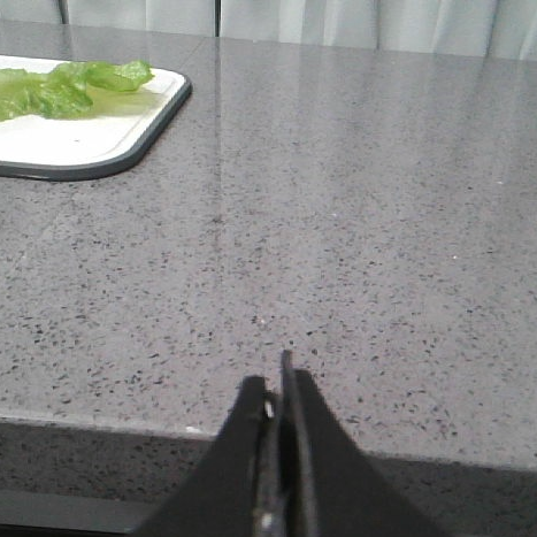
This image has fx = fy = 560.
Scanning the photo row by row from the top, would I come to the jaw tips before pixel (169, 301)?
No.

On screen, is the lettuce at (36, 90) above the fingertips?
Yes.

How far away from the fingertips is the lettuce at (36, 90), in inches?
I'd put it at 15.1 in.

